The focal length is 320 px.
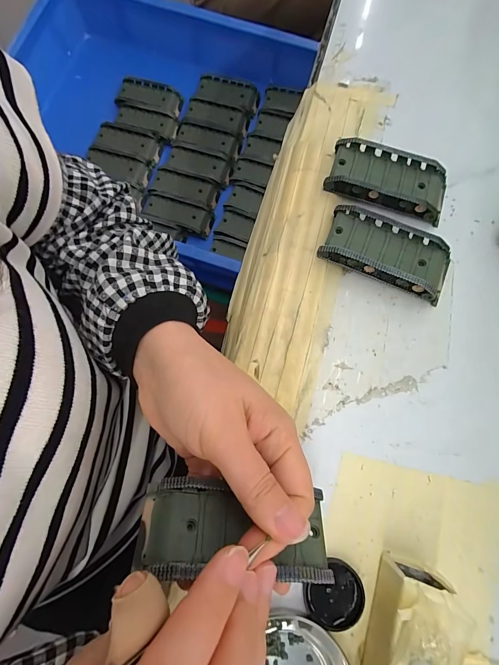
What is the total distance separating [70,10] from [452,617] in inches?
31.97

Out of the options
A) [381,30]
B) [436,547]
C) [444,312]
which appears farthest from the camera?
[381,30]

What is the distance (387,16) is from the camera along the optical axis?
1.283 ft

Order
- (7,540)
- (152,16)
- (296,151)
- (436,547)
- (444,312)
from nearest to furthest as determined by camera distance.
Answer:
(7,540)
(436,547)
(444,312)
(296,151)
(152,16)

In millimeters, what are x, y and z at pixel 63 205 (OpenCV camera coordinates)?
(-140, -96, 241)

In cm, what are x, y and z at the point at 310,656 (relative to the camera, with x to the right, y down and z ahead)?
(3.7, 19.3, 19.1)

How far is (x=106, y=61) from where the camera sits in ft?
1.780

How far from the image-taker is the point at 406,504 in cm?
21.2

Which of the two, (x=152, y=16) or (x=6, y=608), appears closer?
(x=6, y=608)

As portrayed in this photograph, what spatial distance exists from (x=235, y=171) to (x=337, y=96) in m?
0.209

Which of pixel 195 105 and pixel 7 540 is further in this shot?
pixel 195 105

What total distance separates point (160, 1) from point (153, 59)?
84 mm

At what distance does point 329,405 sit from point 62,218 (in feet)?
0.799

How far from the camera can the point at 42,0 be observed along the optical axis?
444mm

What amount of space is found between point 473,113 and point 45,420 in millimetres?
561

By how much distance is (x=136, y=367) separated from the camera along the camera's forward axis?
0.193 meters

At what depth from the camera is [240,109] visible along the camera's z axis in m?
0.488

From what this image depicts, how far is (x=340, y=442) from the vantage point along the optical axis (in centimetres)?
22.2

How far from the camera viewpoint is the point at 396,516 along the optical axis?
0.689ft

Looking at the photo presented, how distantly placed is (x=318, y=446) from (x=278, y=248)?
151mm

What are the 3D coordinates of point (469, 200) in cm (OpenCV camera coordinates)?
(18.3, -11.0, 26.8)

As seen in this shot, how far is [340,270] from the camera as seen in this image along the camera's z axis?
25.3cm

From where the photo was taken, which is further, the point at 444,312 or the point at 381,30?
the point at 381,30
